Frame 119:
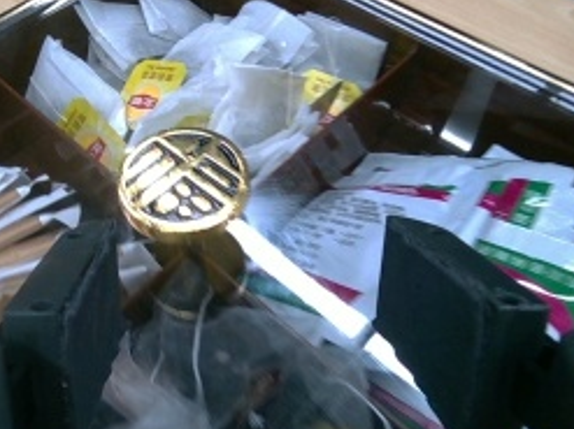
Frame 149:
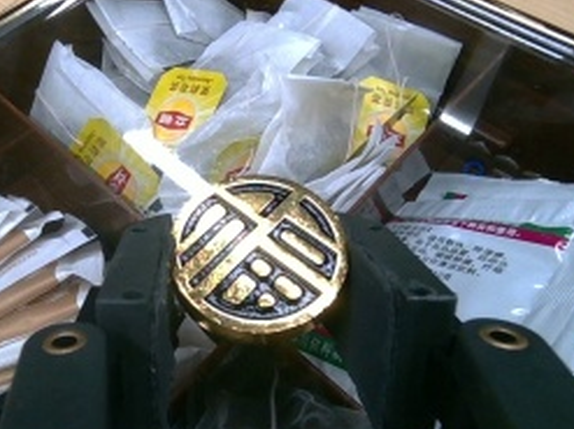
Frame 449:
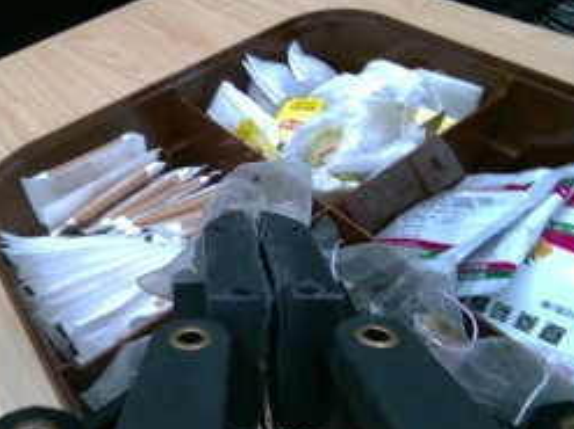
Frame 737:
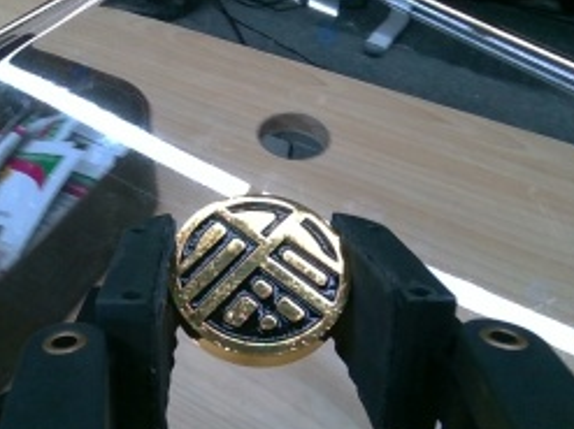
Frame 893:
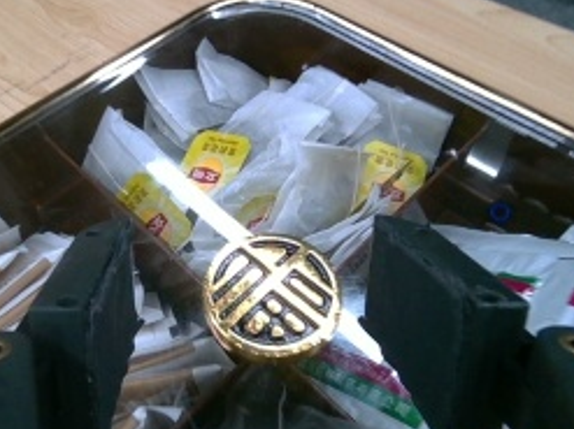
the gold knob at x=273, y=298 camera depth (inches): 5.3
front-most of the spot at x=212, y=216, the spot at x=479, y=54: spot at x=212, y=216
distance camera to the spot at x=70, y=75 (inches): 11.4
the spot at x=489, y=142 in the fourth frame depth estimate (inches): 14.6
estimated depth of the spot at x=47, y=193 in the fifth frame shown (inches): 7.9
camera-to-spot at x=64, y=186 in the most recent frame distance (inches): 7.7
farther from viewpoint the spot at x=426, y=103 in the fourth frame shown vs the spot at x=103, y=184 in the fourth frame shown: spot at x=426, y=103 in the fourth frame shown
